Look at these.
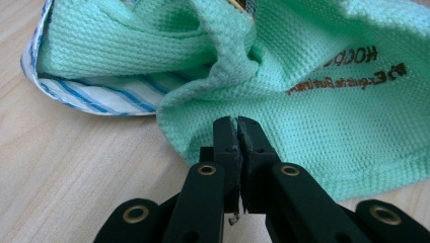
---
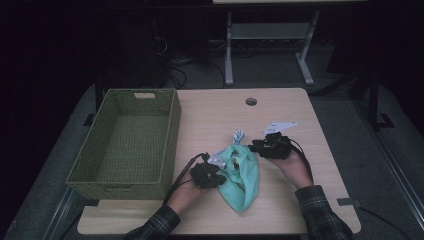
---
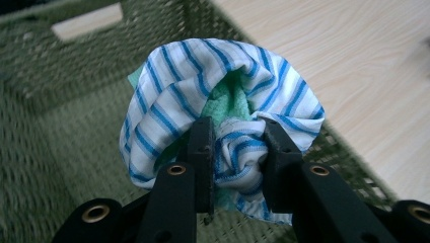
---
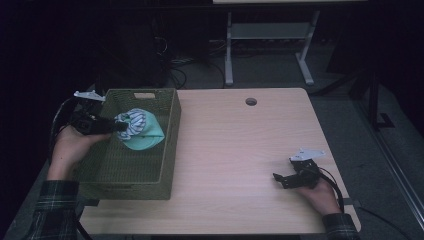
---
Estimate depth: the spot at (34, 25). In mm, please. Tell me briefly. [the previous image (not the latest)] From where the picture was taken, the spot at (34, 25) is about 236mm away.
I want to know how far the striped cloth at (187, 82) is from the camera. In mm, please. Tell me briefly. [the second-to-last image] Looking through the camera, the striped cloth at (187, 82) is about 100mm away.
